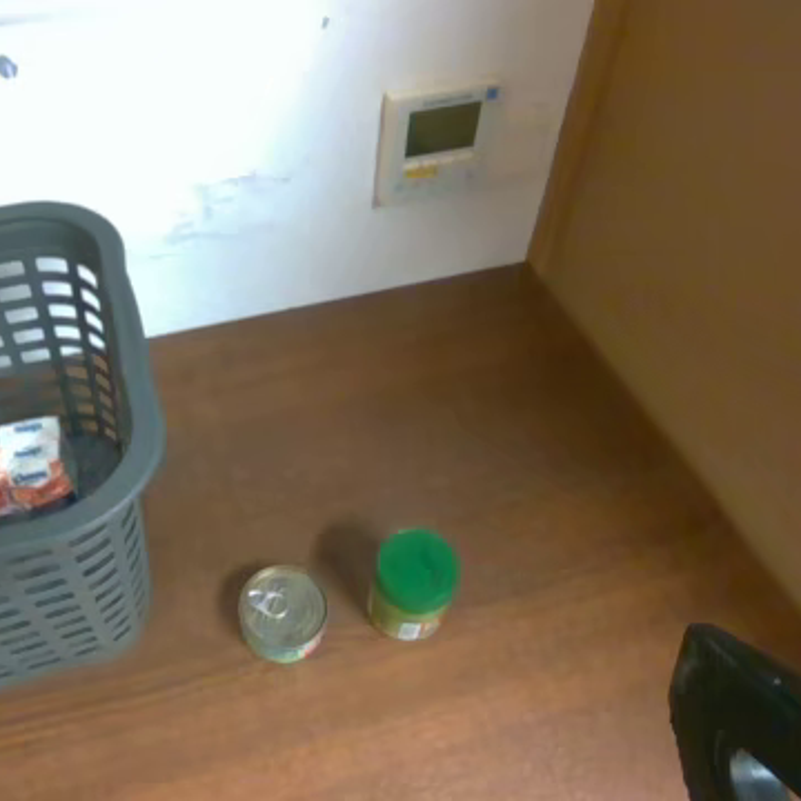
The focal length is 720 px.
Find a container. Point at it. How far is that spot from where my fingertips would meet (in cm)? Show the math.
Where the fingertips would meet: pixel (301, 663), depth ~ 9.5 cm
Container: pixel (414, 579), depth ~ 57.0 cm
Ahead = object depth - fingertip depth = 57.0 - 9.5 = 47.5 cm
Right of the fingertips ~ 8.9 cm
Down from the fingertips ~ 10.9 cm
Straight-line distance = sqrt(ahead**2 + right**2 + down**2) = sqrt(47.5**2 + 8.9**2 + 10.9**2) = 49.5 cm
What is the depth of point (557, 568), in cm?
66.8
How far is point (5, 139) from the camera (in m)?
0.634
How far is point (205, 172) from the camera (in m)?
0.715
